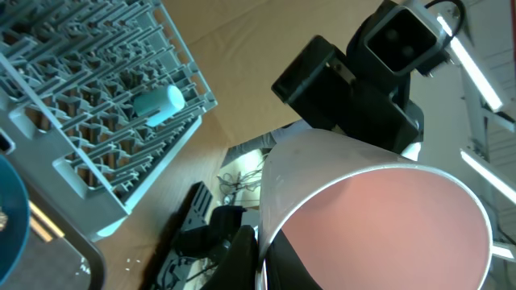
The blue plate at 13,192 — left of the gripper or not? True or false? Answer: True
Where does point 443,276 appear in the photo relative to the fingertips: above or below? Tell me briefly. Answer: Point 443,276 appears below the fingertips in the photo.
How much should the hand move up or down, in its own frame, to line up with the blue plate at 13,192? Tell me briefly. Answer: Move the gripper 103 millimeters down.
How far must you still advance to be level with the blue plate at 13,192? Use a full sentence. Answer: Projected onto the approach axis, the distance from the fingertips to the blue plate at 13,192 comes to 166 millimeters.
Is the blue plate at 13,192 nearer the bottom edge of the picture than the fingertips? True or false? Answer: False.
